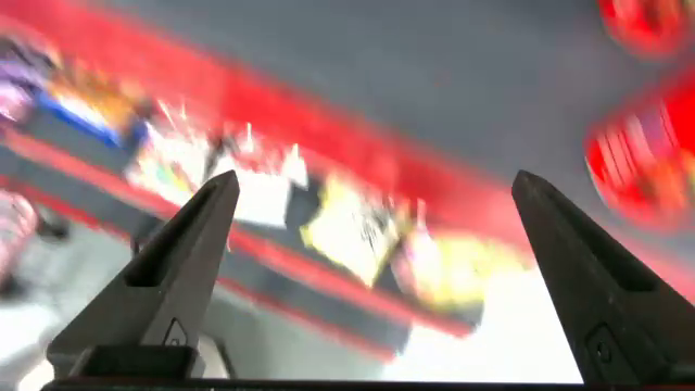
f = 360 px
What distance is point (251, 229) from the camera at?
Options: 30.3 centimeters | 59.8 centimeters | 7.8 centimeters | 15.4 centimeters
59.8 centimeters
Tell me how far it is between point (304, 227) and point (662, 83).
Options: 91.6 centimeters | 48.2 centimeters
48.2 centimeters
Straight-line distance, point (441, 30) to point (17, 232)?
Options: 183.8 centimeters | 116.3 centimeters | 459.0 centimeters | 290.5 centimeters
116.3 centimeters
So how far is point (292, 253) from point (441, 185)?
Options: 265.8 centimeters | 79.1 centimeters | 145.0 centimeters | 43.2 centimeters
43.2 centimeters
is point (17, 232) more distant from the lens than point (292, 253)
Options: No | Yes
Yes
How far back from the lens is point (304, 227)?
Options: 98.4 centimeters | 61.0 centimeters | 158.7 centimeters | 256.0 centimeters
61.0 centimeters
